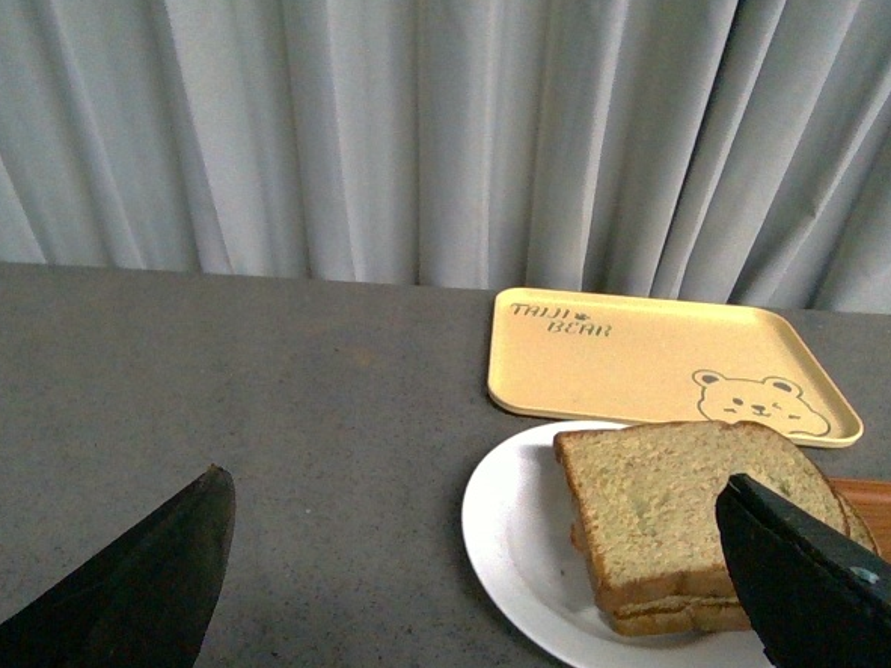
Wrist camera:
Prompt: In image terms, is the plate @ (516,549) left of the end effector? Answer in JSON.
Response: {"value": false}

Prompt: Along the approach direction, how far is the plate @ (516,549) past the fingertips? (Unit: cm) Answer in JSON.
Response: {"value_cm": 18.8}

